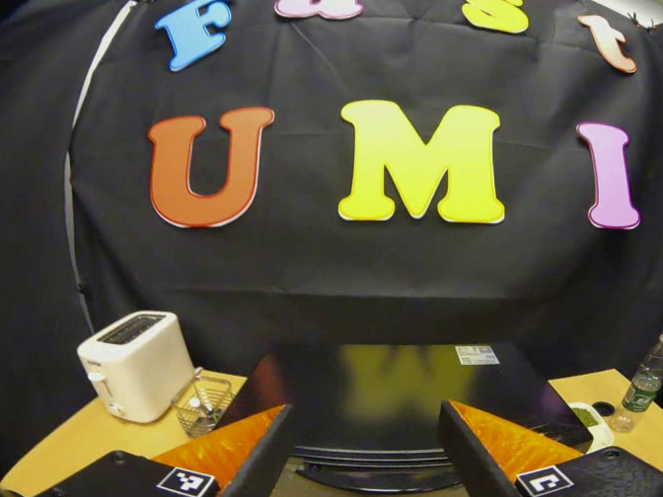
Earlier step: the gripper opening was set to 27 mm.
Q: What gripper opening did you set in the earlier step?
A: I set the gripper opening to 27 mm.
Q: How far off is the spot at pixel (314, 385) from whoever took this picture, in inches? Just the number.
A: 11.4
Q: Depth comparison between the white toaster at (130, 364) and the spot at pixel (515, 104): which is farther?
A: spot at pixel (515, 104)
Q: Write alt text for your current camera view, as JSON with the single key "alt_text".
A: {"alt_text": "Gripper view of a black appliance and a white toaster in front of a black cloth with colorful letters"}
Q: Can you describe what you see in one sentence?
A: My open gripper faces a black, glossy-topped appliance on a wooden surface, with a white toaster and a small wire basket to the left, a bottle to the right, and colorful letters on a black cloth behind.
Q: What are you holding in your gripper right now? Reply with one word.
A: Nothing
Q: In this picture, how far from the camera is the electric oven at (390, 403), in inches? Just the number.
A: 9.7
